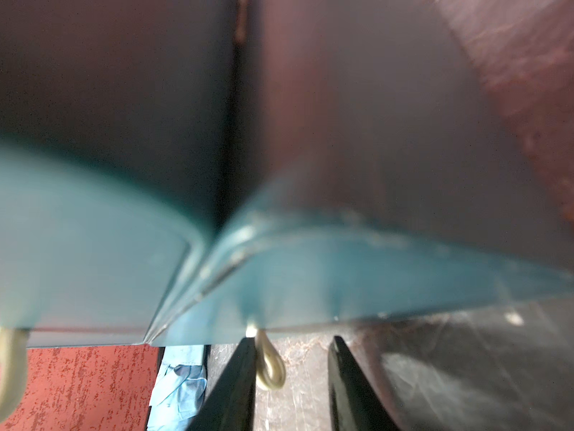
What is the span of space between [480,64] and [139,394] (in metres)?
0.734

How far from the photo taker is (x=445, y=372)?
0.072m

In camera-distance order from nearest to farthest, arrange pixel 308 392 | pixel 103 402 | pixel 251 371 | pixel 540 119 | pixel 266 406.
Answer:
pixel 540 119 → pixel 251 371 → pixel 308 392 → pixel 266 406 → pixel 103 402

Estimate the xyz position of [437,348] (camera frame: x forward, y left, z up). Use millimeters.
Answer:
(75, -47, -39)

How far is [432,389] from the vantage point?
7.5cm

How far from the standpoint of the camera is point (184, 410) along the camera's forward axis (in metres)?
0.278

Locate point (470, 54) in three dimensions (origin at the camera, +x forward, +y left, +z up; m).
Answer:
(0.079, -0.061, 0.050)

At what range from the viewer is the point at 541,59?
62 mm

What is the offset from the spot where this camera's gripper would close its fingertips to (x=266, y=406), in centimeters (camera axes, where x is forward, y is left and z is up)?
(6.5, 1.5, -6.8)

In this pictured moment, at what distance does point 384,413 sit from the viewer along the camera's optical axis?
0.201 feet

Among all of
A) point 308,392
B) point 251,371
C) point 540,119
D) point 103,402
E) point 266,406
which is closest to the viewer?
point 540,119

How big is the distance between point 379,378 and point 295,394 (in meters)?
0.065

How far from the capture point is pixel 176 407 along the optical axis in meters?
0.278

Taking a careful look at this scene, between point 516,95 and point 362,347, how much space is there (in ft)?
0.311

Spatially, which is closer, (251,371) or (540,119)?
(540,119)

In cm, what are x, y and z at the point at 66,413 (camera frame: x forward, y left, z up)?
(48.0, 43.0, -36.1)

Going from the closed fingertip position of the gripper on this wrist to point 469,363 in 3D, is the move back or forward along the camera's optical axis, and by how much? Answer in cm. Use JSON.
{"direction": "back", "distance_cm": 2.9}

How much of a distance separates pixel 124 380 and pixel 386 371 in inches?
25.99

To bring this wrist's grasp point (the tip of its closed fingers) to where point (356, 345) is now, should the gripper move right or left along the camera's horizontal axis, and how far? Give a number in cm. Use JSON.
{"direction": "right", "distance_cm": 2.8}

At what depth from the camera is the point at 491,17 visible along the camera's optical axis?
74 millimetres

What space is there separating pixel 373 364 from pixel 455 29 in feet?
0.394

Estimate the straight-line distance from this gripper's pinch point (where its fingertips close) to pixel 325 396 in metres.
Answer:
0.040

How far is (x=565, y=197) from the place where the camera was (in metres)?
0.056

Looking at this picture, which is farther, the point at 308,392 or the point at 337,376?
the point at 308,392

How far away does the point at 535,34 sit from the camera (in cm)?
6.4

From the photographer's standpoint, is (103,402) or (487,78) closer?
(487,78)

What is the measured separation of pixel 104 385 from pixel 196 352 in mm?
397
